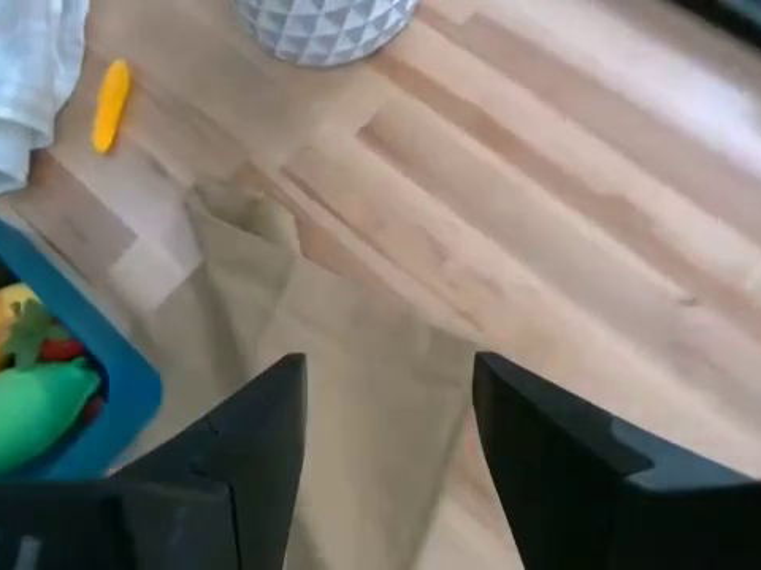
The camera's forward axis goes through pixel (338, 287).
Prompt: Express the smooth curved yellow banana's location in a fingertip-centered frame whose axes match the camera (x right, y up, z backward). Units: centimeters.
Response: [-16.5, 14.6, -22.7]

